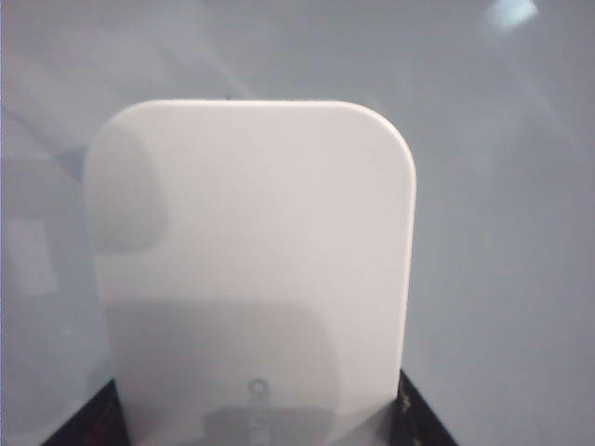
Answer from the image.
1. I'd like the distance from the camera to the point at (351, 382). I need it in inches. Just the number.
3.6
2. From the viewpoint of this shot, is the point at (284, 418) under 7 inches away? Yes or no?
yes
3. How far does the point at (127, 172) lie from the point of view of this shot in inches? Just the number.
3.0
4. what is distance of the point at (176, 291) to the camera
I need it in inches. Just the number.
3.3
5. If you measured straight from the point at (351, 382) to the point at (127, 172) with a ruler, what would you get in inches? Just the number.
2.4
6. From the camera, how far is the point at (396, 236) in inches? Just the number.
3.3
